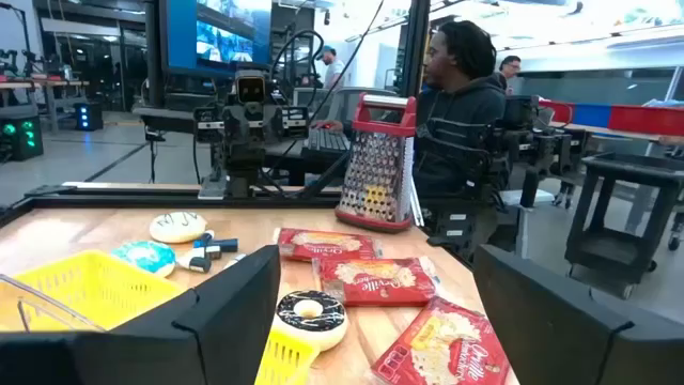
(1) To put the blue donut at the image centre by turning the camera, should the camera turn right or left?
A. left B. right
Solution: A.
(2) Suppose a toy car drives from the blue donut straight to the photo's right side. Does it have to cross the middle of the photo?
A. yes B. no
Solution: A.
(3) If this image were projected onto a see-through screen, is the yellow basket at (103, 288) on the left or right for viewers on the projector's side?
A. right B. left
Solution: B.
